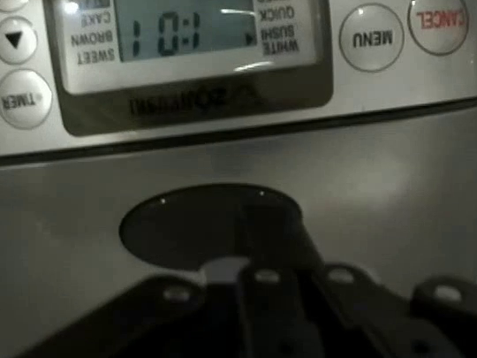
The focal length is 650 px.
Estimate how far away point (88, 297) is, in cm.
23.5
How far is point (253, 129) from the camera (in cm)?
21.3
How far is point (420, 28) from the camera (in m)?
0.21
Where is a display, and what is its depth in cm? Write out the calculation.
Location: (186, 15)
Opposite edges: (117, 25), (253, 7)
Apparent size = sqrt((253 - 117)^2 + (25 - 7)^2) = 137 px
True size: about 4.5 cm
Distance = focal length * true size / apparent size = 650 * 4.5 / 137 = 21.4 cm
